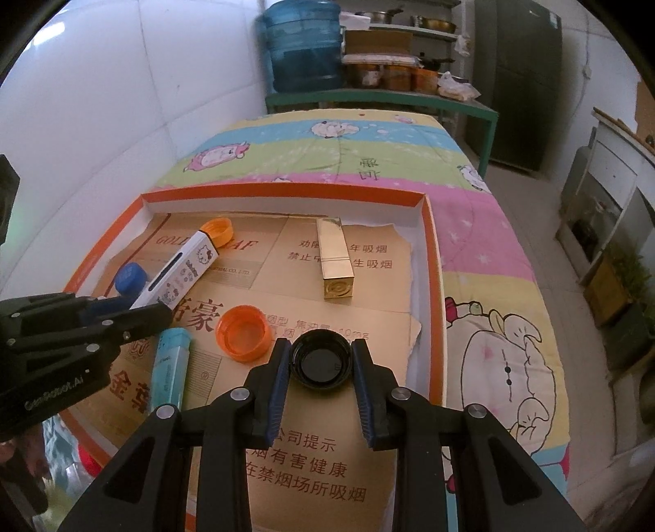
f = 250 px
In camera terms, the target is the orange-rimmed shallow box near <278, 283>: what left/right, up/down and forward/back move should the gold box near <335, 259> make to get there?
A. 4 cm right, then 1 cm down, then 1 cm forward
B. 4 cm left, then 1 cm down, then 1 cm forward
B
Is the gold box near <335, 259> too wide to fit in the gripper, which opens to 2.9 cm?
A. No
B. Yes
A
